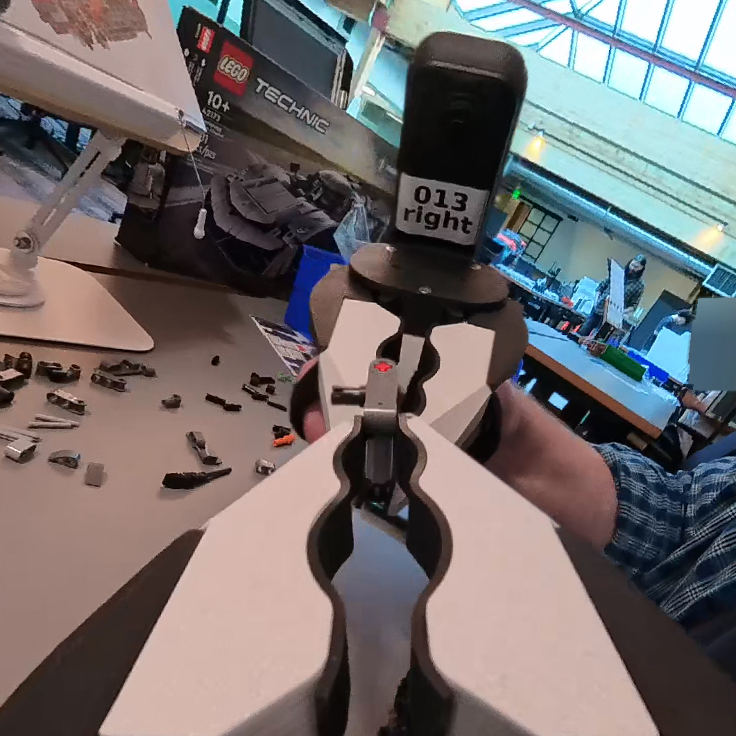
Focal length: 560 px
Compared to point [468, 727], how much farther from the lens is point [58, 84]? Tell me briefly.
The extra depth of point [58, 84] over point [468, 727] is 0.337 metres.

Compared to point [579, 678], how much farther from the lens is point [435, 350]? Tell me briefly.
The extra depth of point [435, 350] over point [579, 678] is 0.154 metres.

Compared to point [682, 512], how much farther from the lens is point [580, 415]? Tell me briefly.
The extra depth of point [580, 415] over point [682, 512] is 1.554 metres.

